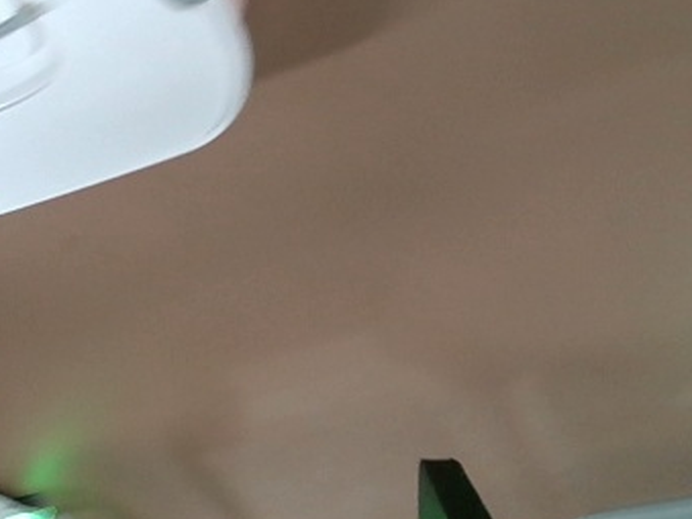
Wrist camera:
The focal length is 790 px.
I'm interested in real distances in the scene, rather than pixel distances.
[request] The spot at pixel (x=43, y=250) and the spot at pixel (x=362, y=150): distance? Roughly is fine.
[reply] Roughly 34 centimeters.
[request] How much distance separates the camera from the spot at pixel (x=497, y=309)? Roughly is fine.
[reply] Roughly 74 centimeters.
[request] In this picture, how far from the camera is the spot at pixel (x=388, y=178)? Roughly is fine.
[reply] Roughly 67 centimeters.
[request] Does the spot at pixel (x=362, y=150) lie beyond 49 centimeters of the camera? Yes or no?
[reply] Yes.
